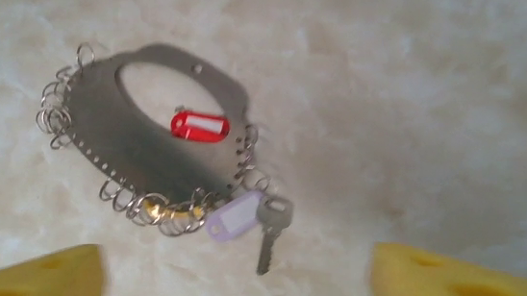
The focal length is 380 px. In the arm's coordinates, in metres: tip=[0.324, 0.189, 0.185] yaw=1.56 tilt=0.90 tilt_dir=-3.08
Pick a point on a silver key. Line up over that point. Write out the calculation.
Silver key: at (270, 228)
Going straight down, the gripper lands at: (263, 285)
Offset right in the picture ≈ 0.007 m
Offset up in the picture ≈ 0.037 m
Picture right, in the arm's axes = (cos(yaw), sin(yaw)) = (cos(1.56), sin(1.56)) = (0.011, 1.000)
Picture up, in the arm's axes = (-sin(yaw), cos(yaw)) = (-1.000, 0.011)
Move = offset right × picture right + offset up × picture up = 0.007 × (0.011, 1.000) + 0.037 × (-1.000, 0.011) = (-0.037, 0.007) m
New position = tip + move = (0.324, 0.189) + (-0.037, 0.007) = (0.287, 0.196) m
Distance to move = √((-0.037)² + 0.007²) = 0.038 m
Lined up to begin with (within 0.02 m)? 0.038 ≥ 0.02, so no
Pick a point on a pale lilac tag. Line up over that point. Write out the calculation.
Pale lilac tag: at (234, 219)
Going straight down, the gripper lands at: (263, 285)
Offset right in the picture ≈ -0.019 m
Offset up in the picture ≈ 0.043 m
Picture right, in the arm's axes = (cos(yaw), sin(yaw)) = (cos(1.56), sin(1.56)) = (0.011, 1.000)
Picture up, in the arm's axes = (-sin(yaw), cos(yaw)) = (-1.000, 0.011)
Move = offset right × picture right + offset up × picture up = -0.019 × (0.011, 1.000) + 0.043 × (-1.000, 0.011) = (-0.043, -0.019) m
New position = tip + move = (0.324, 0.189) + (-0.043, -0.019) = (0.281, 0.170) m
Distance to move = √((-0.043)² + (-0.019)²) = 0.047 m
Lined up to begin with (within 0.02 m)? 0.047 ≥ 0.02, so no
